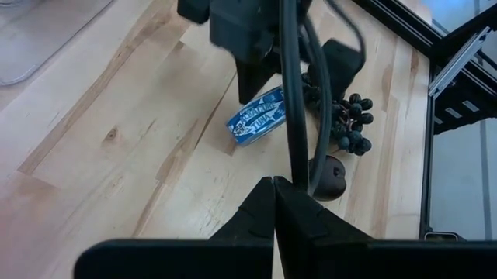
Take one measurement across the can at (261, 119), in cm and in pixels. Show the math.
True size ~ 3.6 cm
Edge pixels: (250, 100), (269, 131)
Size in pixels = sqrt((269 - 250)**2 + (131 - 100)**2) = 36 px
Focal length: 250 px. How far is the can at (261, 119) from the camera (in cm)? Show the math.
Depth = focal length * true size / size in pixels = 250 * 3.6 / 36 = 25.0 cm
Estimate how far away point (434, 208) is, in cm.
41.4
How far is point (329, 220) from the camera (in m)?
0.067
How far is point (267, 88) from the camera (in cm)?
36.3
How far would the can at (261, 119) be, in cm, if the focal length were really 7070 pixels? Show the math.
Depth = focal length * true size / size in pixels = 7070 * 3.6 / 36 = 707.0 cm
